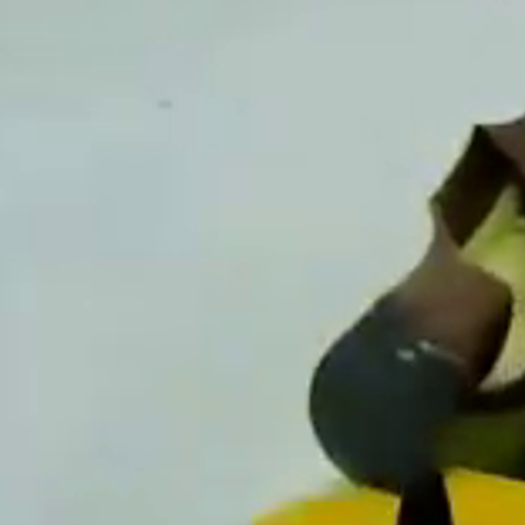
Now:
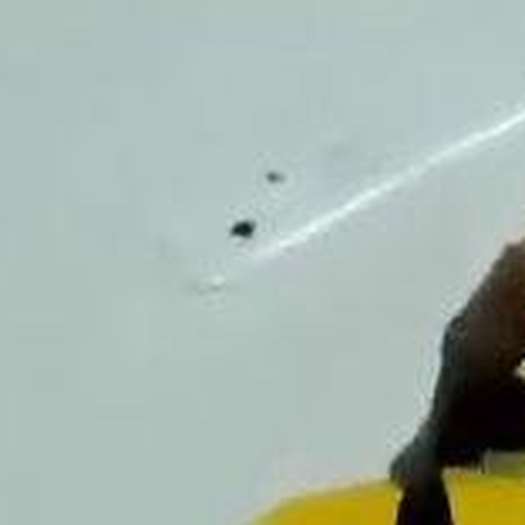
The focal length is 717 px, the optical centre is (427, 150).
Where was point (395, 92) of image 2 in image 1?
[40, 131]
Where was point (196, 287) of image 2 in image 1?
out of view
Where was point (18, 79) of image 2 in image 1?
out of view
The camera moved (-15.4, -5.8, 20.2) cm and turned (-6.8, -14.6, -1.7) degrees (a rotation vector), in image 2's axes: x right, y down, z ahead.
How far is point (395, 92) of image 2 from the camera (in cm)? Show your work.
In image 1: (40, 131)
Lens distortion: too large to triangulate
Estimated depth ~ 37.5 cm
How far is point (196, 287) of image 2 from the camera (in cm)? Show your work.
In image 1: out of view, so can't triangulate
Estimated depth ~ 26.2 cm
